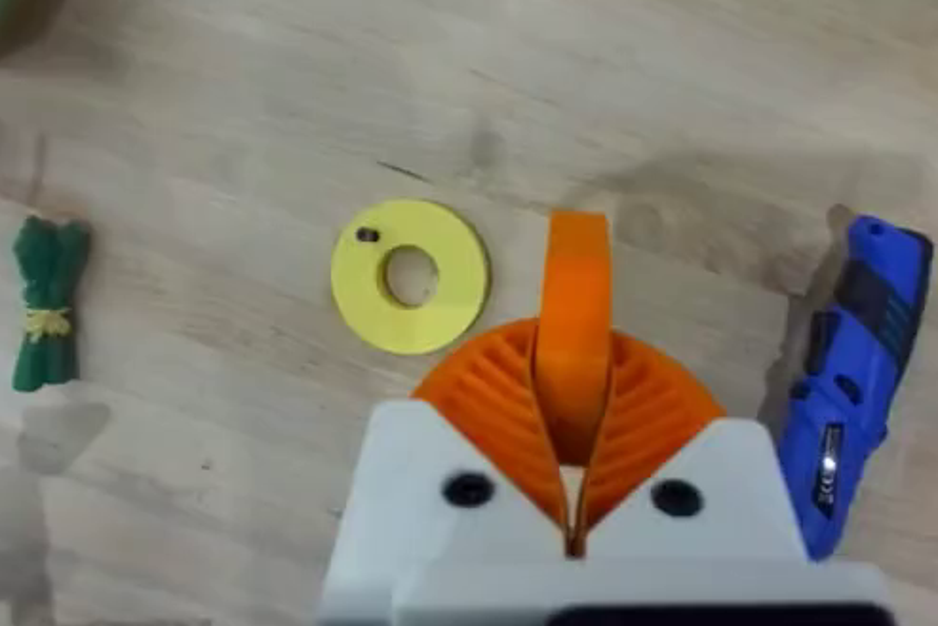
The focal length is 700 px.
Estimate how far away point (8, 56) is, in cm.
41.1
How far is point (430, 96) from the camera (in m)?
0.404
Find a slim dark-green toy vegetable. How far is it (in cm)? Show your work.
Pixel: (50, 303)
Endpoints: (51, 221), (51, 383)
Size in the image = 383 - 221 = 162 px
Real size ≈ 9.6 cm
Depth = focal length * real size / size in the image = 700 * 9.6 / 162 = 41.5 cm
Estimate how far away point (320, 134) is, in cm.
40.9
